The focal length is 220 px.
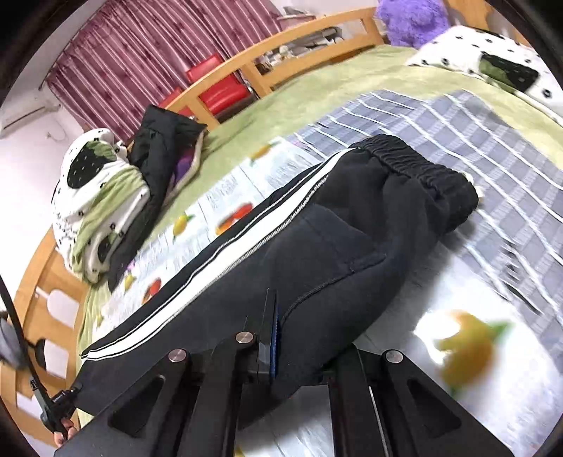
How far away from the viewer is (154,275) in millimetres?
408

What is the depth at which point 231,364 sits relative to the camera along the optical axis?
0.06m

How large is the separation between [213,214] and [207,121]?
64.1cm

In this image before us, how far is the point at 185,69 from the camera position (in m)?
1.41

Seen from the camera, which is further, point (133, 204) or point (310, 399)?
point (133, 204)

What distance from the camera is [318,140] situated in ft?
1.24

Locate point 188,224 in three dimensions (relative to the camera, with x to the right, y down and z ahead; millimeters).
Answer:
(-213, -33, 442)

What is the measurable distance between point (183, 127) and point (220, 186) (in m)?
0.37

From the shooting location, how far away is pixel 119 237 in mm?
550

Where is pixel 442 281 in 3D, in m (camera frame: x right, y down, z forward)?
(0.138, 0.037, 0.153)

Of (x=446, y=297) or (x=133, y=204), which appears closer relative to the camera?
(x=446, y=297)

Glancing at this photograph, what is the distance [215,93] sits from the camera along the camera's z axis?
4.774 ft

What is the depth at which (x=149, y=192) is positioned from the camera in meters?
0.56

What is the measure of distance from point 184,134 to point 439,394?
0.82 metres

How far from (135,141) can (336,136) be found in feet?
2.56

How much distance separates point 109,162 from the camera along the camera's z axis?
505mm

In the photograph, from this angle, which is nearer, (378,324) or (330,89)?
(378,324)
